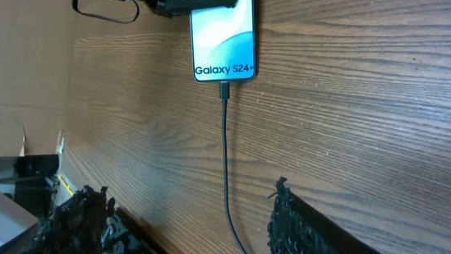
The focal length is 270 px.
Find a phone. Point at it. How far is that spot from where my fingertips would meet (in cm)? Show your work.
Where the fingertips would meet: pixel (190, 202), depth ≈ 9.5 cm
Phone: pixel (222, 25), depth ≈ 31.8 cm
Ahead = object depth - fingertip depth = 31.8 - 9.5 = 22.3 cm
Right of the fingertips ≈ 3.7 cm
Down from the fingertips ≈ -13.0 cm
Total distance = sqrt(ahead^2 + right^2 + down^2) = sqrt(22.3^2 + 3.7^2 + (-13.0)^2) = 26.1 cm
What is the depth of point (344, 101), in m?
0.255
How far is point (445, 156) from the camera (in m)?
0.202
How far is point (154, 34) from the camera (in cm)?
50.6
